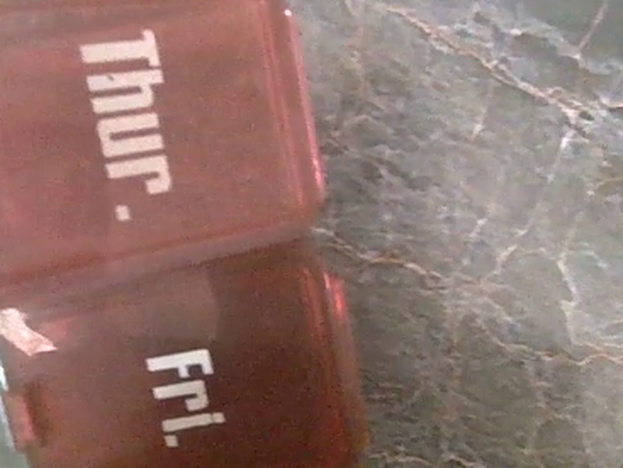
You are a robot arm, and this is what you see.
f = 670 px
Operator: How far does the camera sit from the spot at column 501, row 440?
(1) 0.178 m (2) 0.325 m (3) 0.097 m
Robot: 3
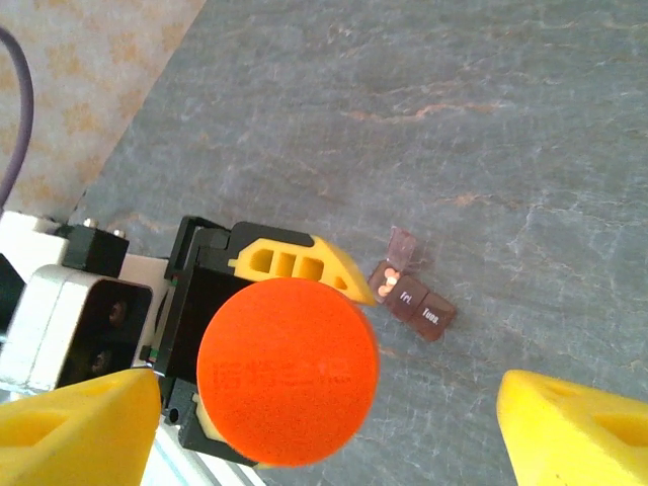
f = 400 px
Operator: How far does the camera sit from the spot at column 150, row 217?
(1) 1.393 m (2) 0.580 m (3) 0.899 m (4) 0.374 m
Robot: 2
